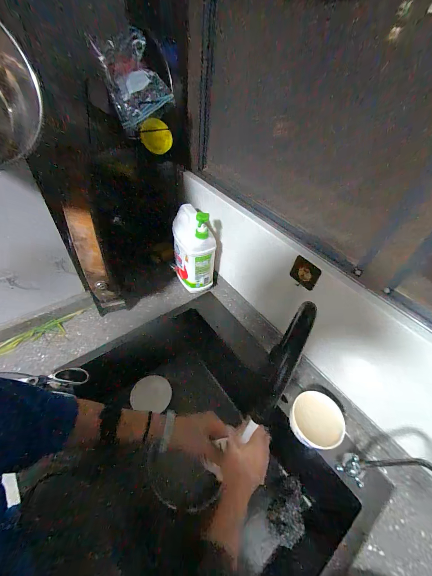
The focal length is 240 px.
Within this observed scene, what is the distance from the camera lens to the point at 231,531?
0.319 metres

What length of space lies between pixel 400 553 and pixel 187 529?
37.6 cm

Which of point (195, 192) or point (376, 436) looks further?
point (195, 192)

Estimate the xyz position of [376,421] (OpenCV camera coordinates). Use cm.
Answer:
(32.6, 27.1, 49.0)

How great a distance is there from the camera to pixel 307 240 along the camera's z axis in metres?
0.483

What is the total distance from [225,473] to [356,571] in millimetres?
270

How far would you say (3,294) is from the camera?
53.4 cm

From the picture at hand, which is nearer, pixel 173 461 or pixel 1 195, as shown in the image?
pixel 173 461

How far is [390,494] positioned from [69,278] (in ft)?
2.722

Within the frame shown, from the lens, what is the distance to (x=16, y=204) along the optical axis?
44.9cm

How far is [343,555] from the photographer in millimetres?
401

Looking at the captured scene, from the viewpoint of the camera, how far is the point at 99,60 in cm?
44.3

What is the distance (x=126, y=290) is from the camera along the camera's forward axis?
2.373 ft

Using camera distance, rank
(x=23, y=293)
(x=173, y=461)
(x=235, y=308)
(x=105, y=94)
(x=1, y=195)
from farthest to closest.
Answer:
1. (x=235, y=308)
2. (x=23, y=293)
3. (x=105, y=94)
4. (x=1, y=195)
5. (x=173, y=461)

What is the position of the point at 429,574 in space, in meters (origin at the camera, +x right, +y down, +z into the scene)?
(0.345, 0.462, 0.390)

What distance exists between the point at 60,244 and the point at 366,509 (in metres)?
0.814

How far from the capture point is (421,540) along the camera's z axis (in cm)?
41.7

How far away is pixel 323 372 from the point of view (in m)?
0.556

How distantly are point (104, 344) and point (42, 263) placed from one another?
240 millimetres

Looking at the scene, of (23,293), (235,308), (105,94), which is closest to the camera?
(105,94)

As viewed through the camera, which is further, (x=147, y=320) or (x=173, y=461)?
(x=147, y=320)

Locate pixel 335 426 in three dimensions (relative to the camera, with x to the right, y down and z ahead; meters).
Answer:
(0.242, 0.282, 0.490)

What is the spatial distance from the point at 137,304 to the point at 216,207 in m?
0.354
